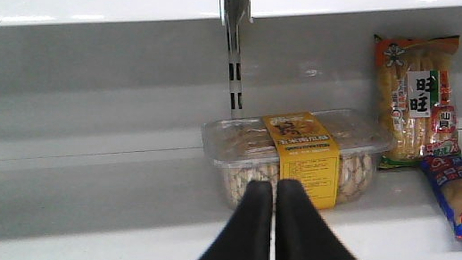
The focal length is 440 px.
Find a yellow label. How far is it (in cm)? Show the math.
Location: (307, 149)
Endpoints: (280, 167), (339, 149)
Size in pixels = √((339 - 280)² + (167 - 149)²) = 62 px
Physical size ≈ 7.3 cm
Depth = focal length × physical size / size in pixels = 440 × 7.3 / 62 = 51.8 cm
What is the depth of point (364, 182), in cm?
57.5
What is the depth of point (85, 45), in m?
0.671
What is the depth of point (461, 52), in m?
0.738
